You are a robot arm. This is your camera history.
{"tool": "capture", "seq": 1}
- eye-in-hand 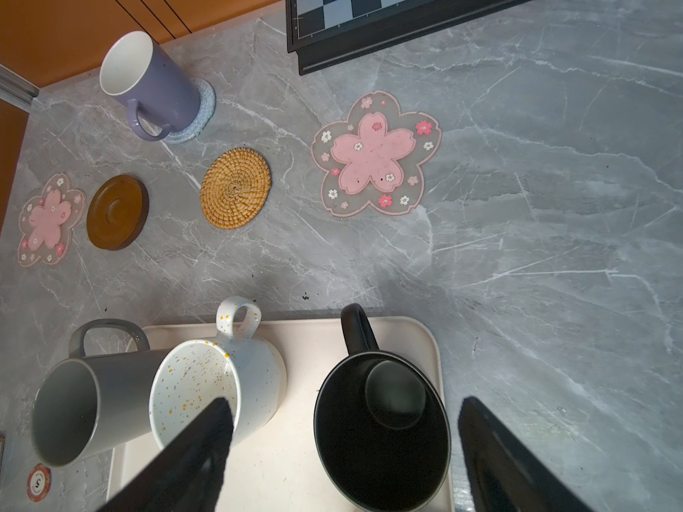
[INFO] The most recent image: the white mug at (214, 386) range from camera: 31.6 centimeters
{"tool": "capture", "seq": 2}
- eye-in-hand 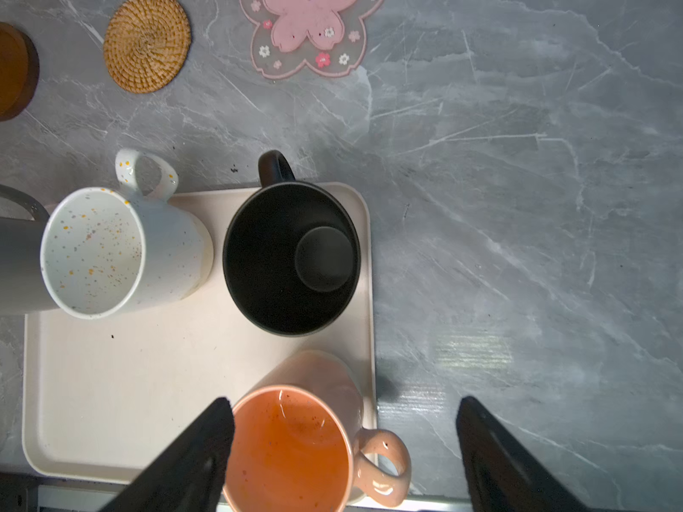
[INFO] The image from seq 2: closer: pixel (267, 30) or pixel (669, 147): pixel (669, 147)
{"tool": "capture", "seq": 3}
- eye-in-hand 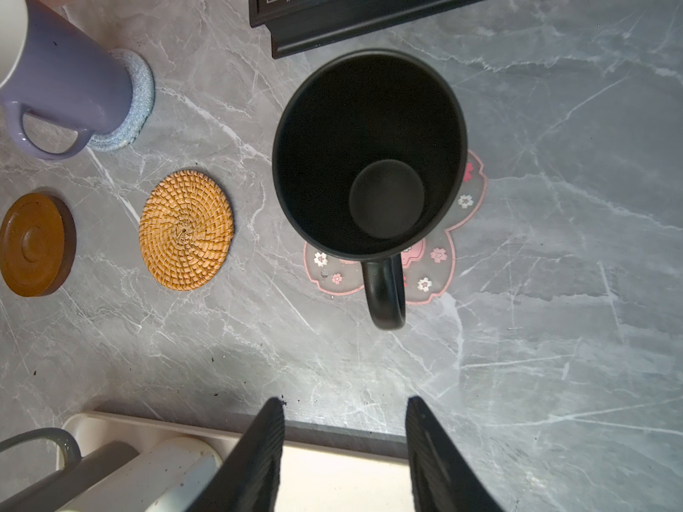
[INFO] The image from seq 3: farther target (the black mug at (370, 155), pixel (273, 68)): pixel (273, 68)
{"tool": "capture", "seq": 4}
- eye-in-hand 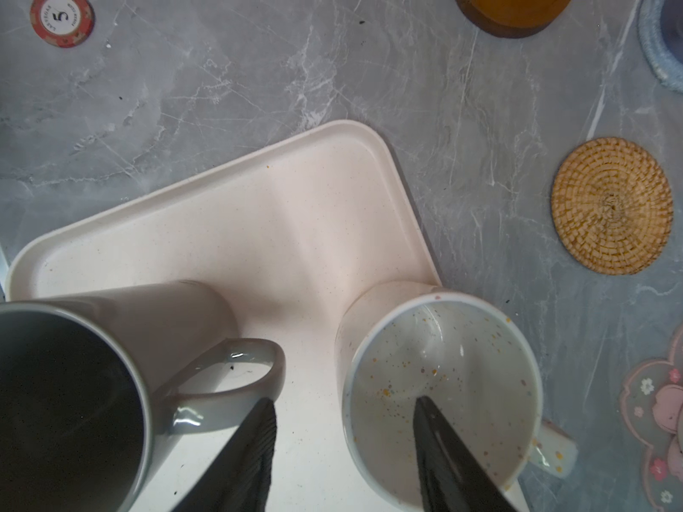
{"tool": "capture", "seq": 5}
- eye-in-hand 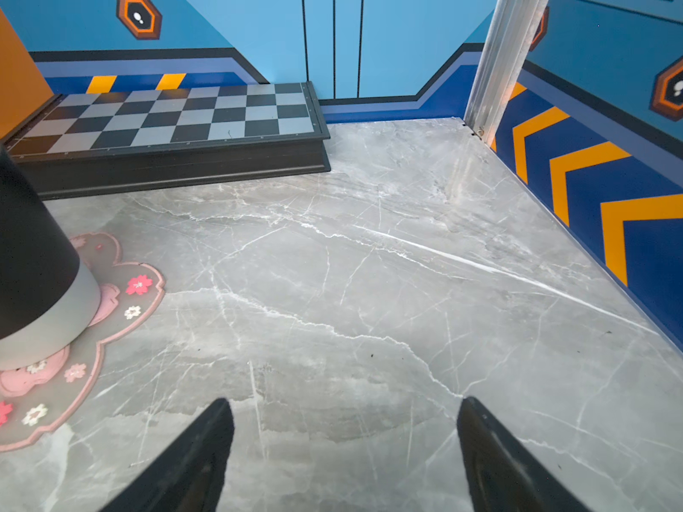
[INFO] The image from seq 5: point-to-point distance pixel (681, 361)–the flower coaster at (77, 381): 37.9 centimeters
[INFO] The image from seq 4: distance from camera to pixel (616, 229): 23.4 centimeters
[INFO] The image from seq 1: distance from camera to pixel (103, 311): 41.4 centimeters
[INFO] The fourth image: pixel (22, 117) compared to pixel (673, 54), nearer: pixel (22, 117)
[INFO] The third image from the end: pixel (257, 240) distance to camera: 25.9 centimeters
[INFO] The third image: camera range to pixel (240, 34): 27.2 centimeters
